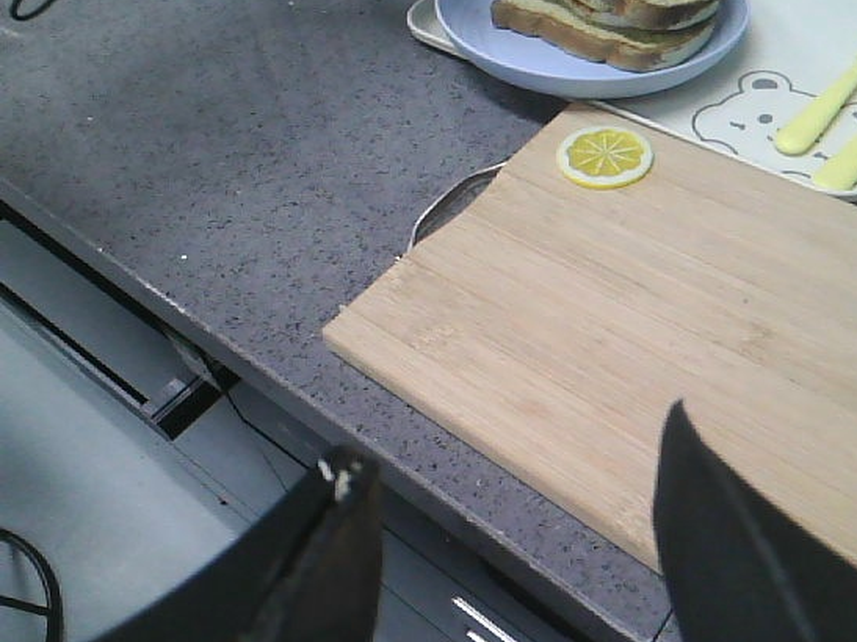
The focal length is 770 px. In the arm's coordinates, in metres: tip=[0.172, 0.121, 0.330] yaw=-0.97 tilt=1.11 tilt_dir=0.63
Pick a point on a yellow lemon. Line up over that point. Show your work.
Yellow lemon: at (600, 155)
Where the gripper would land: below the picture
Error right in the picture ≈ 0.047 m
Error up in the picture ≈ 0.324 m
Picture right, in the arm's axes = (cos(yaw), sin(yaw)) = (cos(-0.97), sin(-0.97)) = (0.565, -0.825)
Picture up, in the arm's axes = (-sin(yaw), cos(yaw)) = (0.825, 0.565)
Move = error right × picture right + error up × picture up = 0.047 × (0.565, -0.825) + 0.324 × (0.825, 0.565) = (0.294, 0.144) m
New position = tip + move = (0.172, 0.121) + (0.294, 0.144) = (0.466, 0.265) m
Distance to move = √(0.294² + 0.144²) = 0.327 m
Lined up before the move (within 0.02 m)? 0.327 ≥ 0.02, so no
